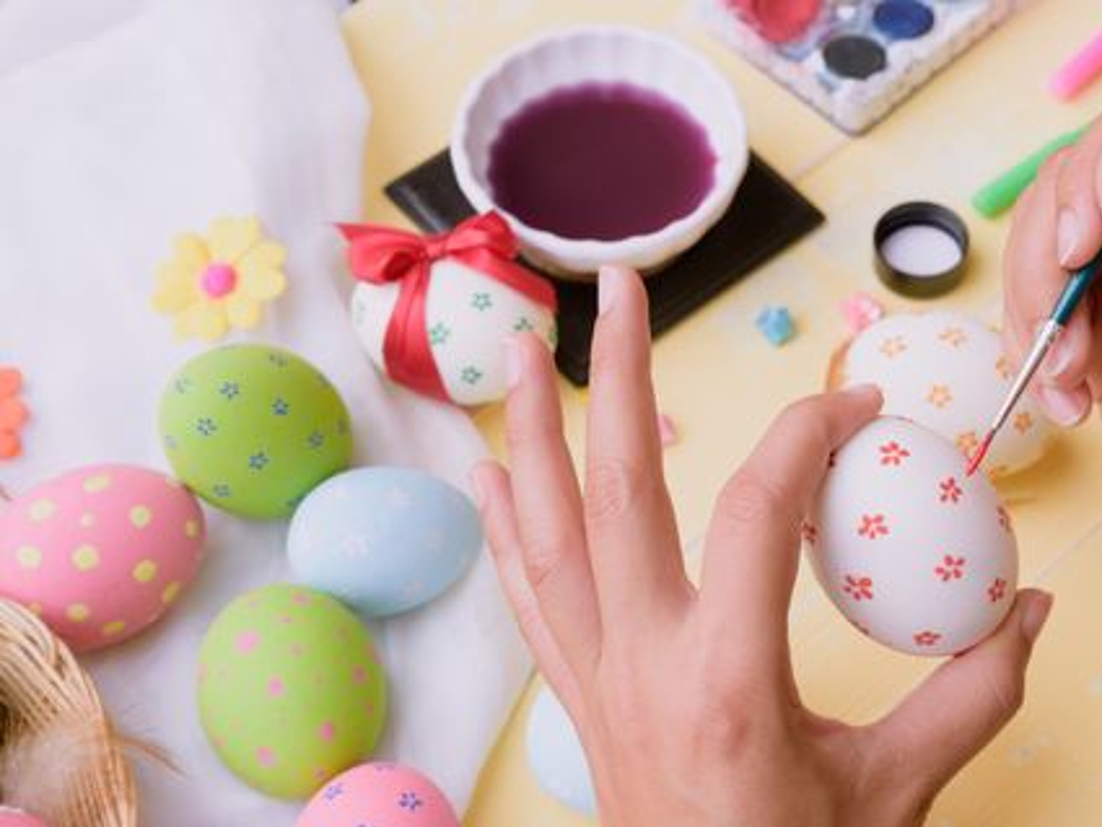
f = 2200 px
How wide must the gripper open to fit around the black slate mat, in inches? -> 3.4
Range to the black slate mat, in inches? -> 25.9
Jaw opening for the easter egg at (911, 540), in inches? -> 1.8
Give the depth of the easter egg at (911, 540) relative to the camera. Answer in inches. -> 20.2
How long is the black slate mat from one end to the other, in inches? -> 5.1
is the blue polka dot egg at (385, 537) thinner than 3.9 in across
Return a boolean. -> True
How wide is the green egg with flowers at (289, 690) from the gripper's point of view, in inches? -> 1.9
